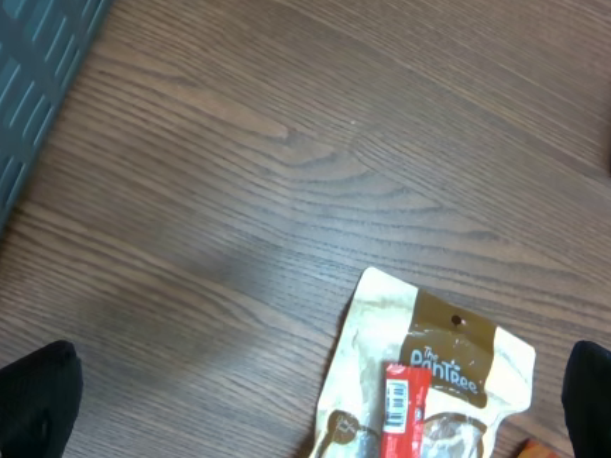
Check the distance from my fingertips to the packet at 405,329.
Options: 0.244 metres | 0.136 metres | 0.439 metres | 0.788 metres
0.244 metres
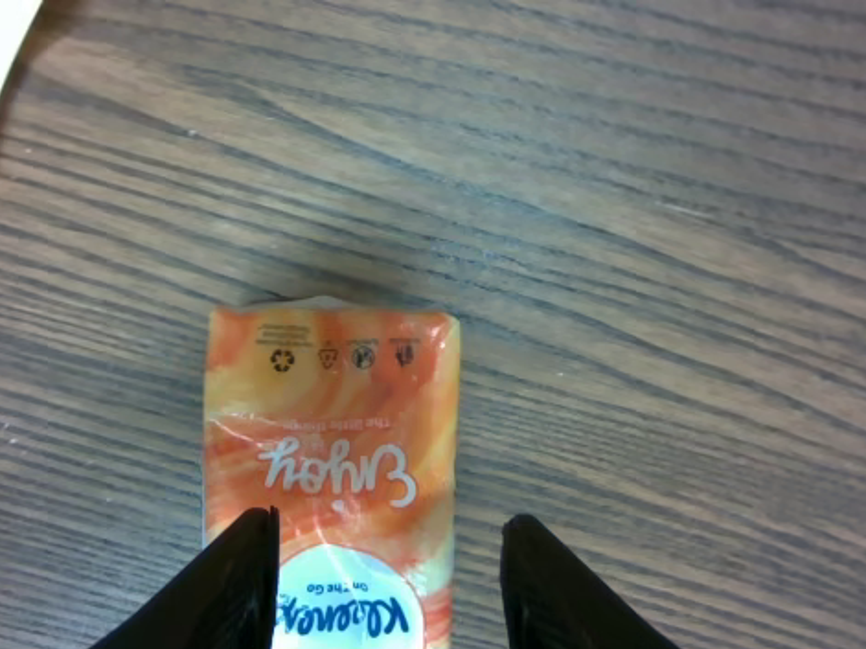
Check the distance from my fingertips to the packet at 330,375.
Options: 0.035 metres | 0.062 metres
0.035 metres
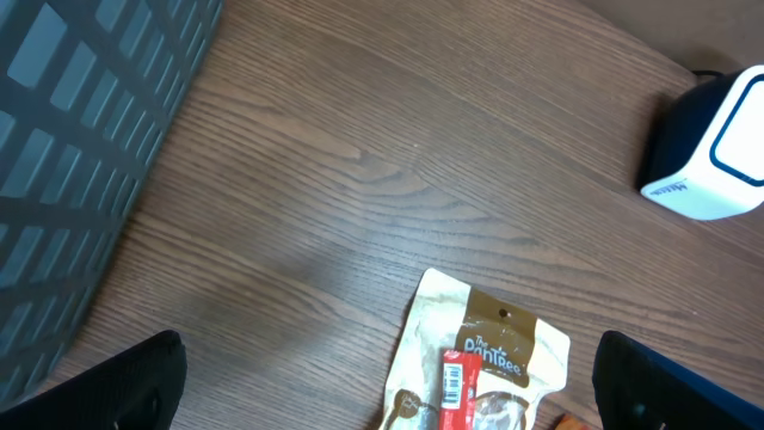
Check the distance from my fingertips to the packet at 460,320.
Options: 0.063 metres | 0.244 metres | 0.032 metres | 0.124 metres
0.244 metres
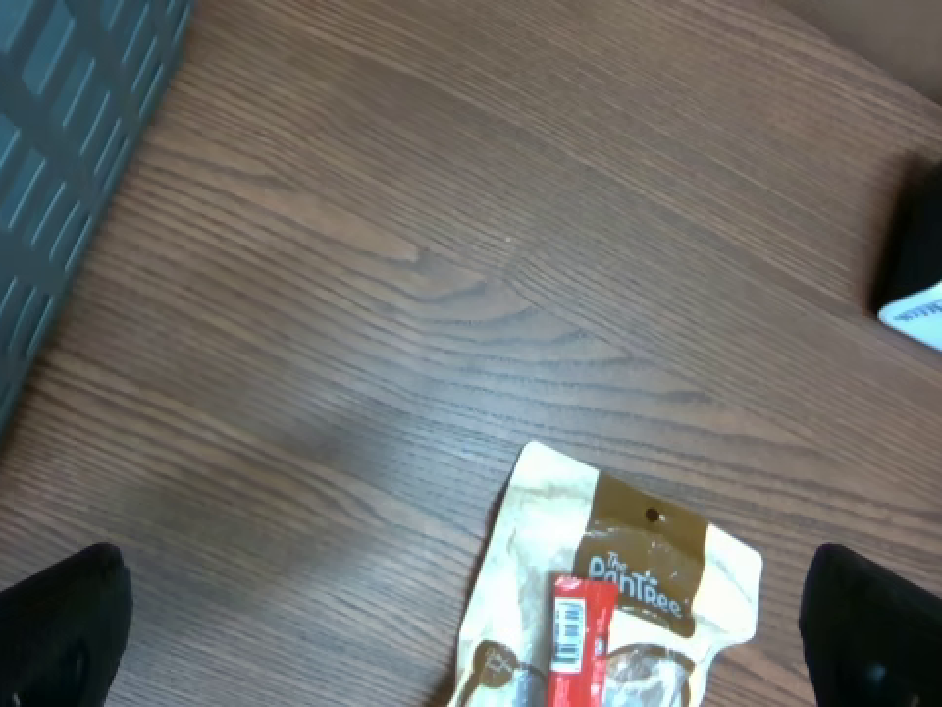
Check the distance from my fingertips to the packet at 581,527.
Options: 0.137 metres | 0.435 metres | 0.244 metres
0.244 metres
